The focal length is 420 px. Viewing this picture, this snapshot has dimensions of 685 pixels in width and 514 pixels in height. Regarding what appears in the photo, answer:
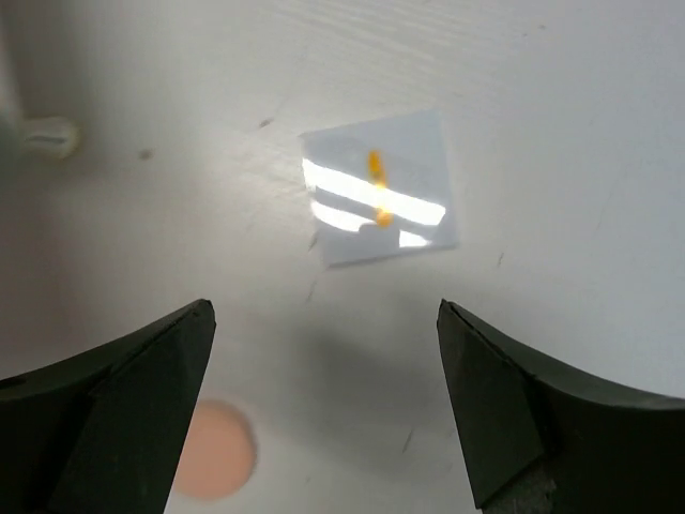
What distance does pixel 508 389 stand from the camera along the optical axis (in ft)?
0.291

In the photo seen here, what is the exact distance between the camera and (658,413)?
4.7cm

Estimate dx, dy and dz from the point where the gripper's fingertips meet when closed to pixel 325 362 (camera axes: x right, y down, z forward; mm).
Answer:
(-3, 40, 92)

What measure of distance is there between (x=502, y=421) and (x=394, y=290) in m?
0.147

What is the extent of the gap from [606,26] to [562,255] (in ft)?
0.411

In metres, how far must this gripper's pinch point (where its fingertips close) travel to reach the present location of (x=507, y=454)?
0.077

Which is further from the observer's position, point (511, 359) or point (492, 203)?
point (492, 203)

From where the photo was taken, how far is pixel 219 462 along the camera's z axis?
24.1 cm

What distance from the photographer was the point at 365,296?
0.781 feet

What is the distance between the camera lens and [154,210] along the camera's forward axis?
0.240m

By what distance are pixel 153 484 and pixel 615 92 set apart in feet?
0.898

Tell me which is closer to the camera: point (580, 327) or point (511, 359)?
point (511, 359)

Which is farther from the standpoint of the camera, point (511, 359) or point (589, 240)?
point (589, 240)

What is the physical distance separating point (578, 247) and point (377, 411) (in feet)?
0.479

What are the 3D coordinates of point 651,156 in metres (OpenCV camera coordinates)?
(0.169, -0.058, 0.227)

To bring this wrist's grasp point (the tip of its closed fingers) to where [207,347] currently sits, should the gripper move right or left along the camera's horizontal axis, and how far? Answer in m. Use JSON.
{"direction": "left", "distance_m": 0.040}

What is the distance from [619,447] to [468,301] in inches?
7.27

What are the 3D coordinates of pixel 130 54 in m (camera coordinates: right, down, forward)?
(-0.121, -0.119, 0.235)

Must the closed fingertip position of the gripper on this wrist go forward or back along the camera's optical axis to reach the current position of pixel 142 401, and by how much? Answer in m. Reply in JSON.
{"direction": "back", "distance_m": 0.053}

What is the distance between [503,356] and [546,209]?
0.540 ft

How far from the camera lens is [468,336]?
0.380ft

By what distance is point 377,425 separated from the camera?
9.54 inches

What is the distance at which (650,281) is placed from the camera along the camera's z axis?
231mm

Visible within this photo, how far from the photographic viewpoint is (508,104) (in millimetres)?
228

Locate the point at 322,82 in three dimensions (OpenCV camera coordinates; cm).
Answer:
(-1.1, -10.0, 23.2)
